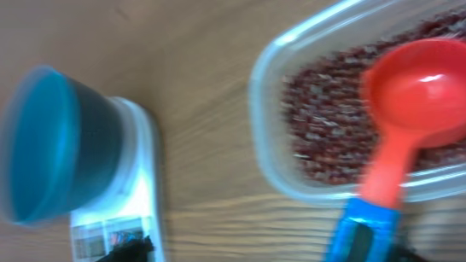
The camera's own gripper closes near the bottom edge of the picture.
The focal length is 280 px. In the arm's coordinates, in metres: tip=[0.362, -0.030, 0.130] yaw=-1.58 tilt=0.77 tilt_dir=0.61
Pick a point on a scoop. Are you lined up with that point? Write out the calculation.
Scoop: at (435, 85)
Where the gripper would land if it went straight down: (357, 224)
Error right in the picture ≈ 0.058 m
Error up in the picture ≈ 0.086 m
Picture right, in the arm's axes = (cos(yaw), sin(yaw)) = (cos(-1.58), sin(-1.58)) = (-0.009, -1.000)
Picture up, in the arm's axes = (-sin(yaw), cos(yaw)) = (1.000, -0.009)
Move = error right × picture right + error up × picture up = 0.058 × (-0.009, -1.000) + 0.086 × (1.000, -0.009) = (0.085, -0.059) m
New position = tip + move = (0.362, -0.030) + (0.085, -0.059) = (0.447, -0.089) m
Distance to move = √(0.085² + (-0.059)²) = 0.103 m
Lined up (within 0.02 m)? 0.103 ≥ 0.02, so no
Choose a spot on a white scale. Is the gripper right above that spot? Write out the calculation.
White scale: at (119, 218)
Where the gripper would land if it went straight down: (357, 224)
Error right in the picture ≈ -0.272 m
Error up in the picture ≈ -0.004 m
Picture right, in the arm's axes = (cos(yaw), sin(yaw)) = (cos(-1.58), sin(-1.58)) = (-0.009, -1.000)
Picture up, in the arm's axes = (-sin(yaw), cos(yaw)) = (1.000, -0.009)
Move = error right × picture right + error up × picture up = -0.272 × (-0.009, -1.000) + (-0.004) × (1.000, -0.009) = (-0.002, 0.272) m
New position = tip + move = (0.362, -0.030) + (-0.002, 0.272) = (0.360, 0.242) m
Distance to move = √((-0.002)² + 0.272²) = 0.272 m
Lined up (within 0.02 m)? 0.272 ≥ 0.02, so no
